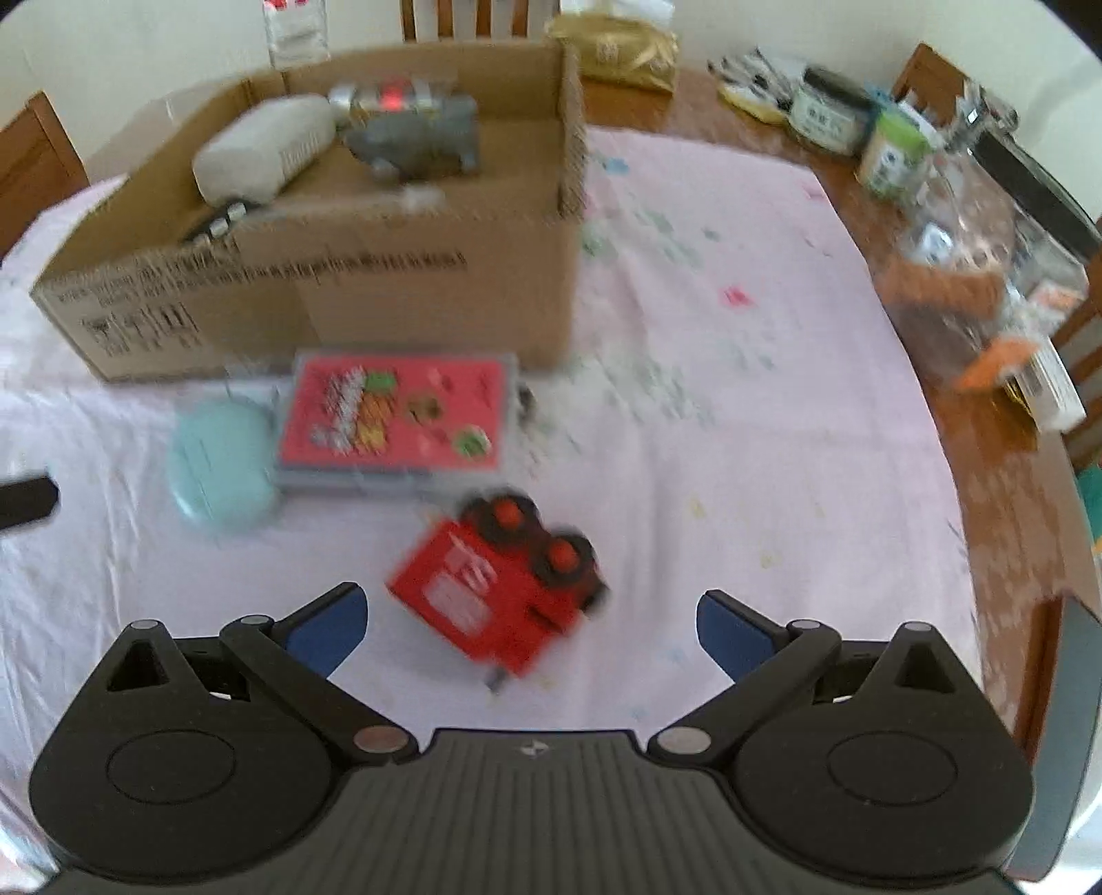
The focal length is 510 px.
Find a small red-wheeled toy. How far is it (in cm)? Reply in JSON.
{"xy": [503, 585], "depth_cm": 14.0}
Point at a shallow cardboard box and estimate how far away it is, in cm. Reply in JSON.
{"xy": [456, 262], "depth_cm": 15.2}
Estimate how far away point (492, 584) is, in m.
0.140
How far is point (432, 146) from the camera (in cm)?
23.3
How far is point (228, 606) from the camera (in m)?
0.160
